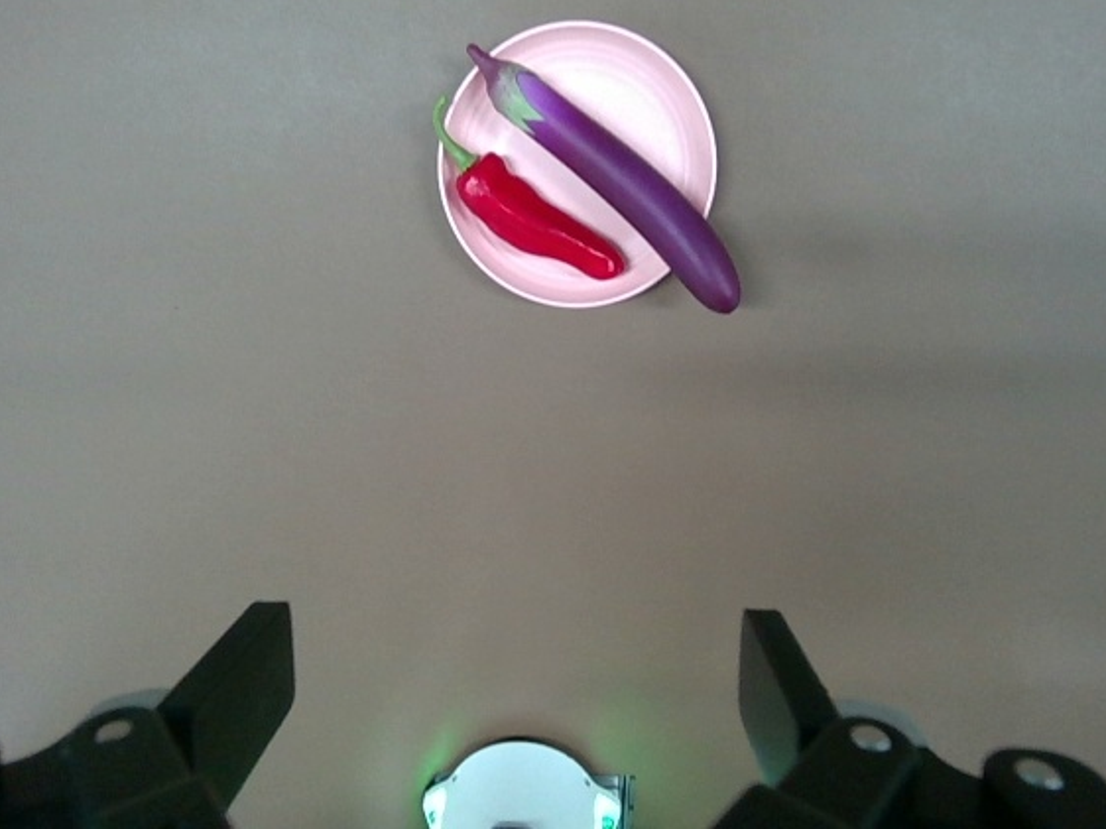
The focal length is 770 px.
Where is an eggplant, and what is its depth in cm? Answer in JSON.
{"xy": [579, 140], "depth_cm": 51.3}
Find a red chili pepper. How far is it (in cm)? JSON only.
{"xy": [494, 193], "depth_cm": 53.4}
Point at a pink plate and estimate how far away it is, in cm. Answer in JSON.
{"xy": [613, 71], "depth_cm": 54.2}
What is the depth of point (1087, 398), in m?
0.609
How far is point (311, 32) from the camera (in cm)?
54.8
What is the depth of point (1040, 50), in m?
0.537
